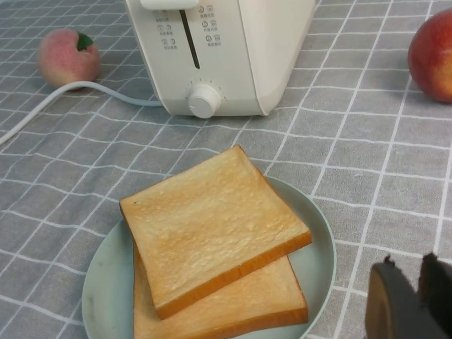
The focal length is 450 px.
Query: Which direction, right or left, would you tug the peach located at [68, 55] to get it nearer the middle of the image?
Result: right
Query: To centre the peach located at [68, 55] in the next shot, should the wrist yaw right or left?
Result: left
